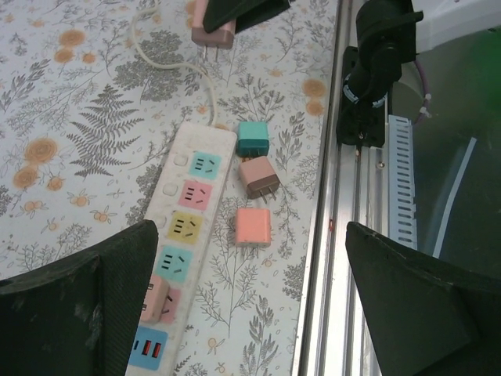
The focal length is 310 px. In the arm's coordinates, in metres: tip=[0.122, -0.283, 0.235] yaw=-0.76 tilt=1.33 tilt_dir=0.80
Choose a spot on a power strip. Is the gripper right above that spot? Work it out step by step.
Power strip: pixel (183, 207)
Where the gripper would land: (238, 291)
Gap right in the picture ≈ -0.068 m
Gap up in the picture ≈ 0.090 m
Picture right, in the arm's axes = (cos(yaw), sin(yaw)) = (cos(-0.76), sin(-0.76)) = (0.725, -0.689)
Picture up, in the arm's axes = (-sin(yaw), cos(yaw)) = (0.689, 0.725)
Move = gap right * picture right + gap up * picture up = -0.068 * (0.725, -0.689) + 0.090 * (0.689, 0.725) = (0.013, 0.112) m
New position = tip + move = (0.122, -0.283) + (0.013, 0.112) = (0.135, -0.171) m
Distance to move = sqrt(0.013^2 + 0.112^2) = 0.113 m
Lined up (within 0.02 m)? 0.113 >= 0.02, so no
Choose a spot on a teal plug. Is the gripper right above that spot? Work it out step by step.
Teal plug: pixel (253, 144)
Where the gripper would land: (238, 291)
Gap right in the picture ≈ 0.014 m
Gap up in the picture ≈ 0.186 m
Picture right, in the arm's axes = (cos(yaw), sin(yaw)) = (cos(-0.76), sin(-0.76)) = (0.725, -0.689)
Picture up, in the arm's axes = (-sin(yaw), cos(yaw)) = (0.689, 0.725)
Move = gap right * picture right + gap up * picture up = 0.014 * (0.725, -0.689) + 0.186 * (0.689, 0.725) = (0.138, 0.125) m
New position = tip + move = (0.122, -0.283) + (0.138, 0.125) = (0.260, -0.158) m
Distance to move = sqrt(0.138^2 + 0.125^2) = 0.186 m
Lined up (within 0.02 m)? 0.186 >= 0.02, so no
